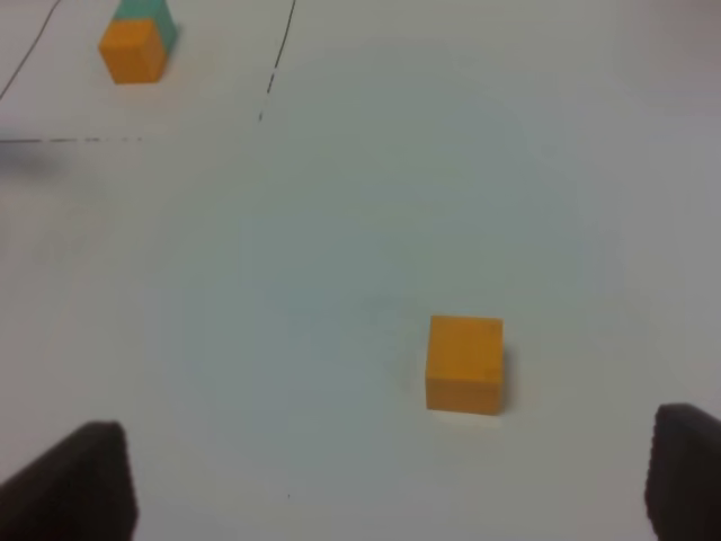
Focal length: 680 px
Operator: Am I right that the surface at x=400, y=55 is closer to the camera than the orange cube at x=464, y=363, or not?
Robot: Nope
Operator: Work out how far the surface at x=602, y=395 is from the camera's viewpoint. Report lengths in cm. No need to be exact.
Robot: About 38 cm
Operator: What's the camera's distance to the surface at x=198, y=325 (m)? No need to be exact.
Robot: About 0.44 m
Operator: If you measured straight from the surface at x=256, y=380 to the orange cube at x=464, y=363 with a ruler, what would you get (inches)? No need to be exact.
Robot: About 5 in
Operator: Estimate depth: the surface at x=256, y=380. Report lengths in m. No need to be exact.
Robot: About 0.41 m
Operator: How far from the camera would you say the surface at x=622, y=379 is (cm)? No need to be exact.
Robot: About 38 cm
